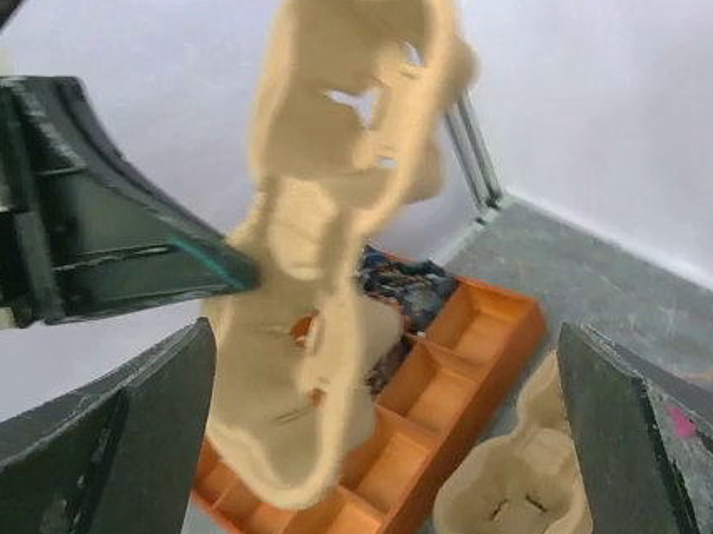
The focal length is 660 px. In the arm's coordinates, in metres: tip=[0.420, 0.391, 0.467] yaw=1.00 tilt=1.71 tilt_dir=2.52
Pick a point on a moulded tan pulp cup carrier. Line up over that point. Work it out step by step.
Moulded tan pulp cup carrier: pixel (366, 24)
Where the gripper would land: below the picture
Error right in the picture ≈ -0.004 m
Error up in the picture ≈ 0.158 m
Picture right, in the arm's axes = (cos(yaw), sin(yaw)) = (cos(1.00), sin(1.00)) = (0.540, 0.841)
Picture up, in the arm's axes = (-sin(yaw), cos(yaw)) = (-0.841, 0.540)
Move = error right × picture right + error up × picture up = -0.004 × (0.540, 0.841) + 0.158 × (-0.841, 0.540) = (-0.135, 0.082) m
New position = tip + move = (0.420, 0.391) + (-0.135, 0.082) = (0.285, 0.473) m
Length of the move = √((-0.135)² + 0.082²) = 0.158 m
Lined up before moving (within 0.02 m)? 0.158 ≥ 0.02, so no
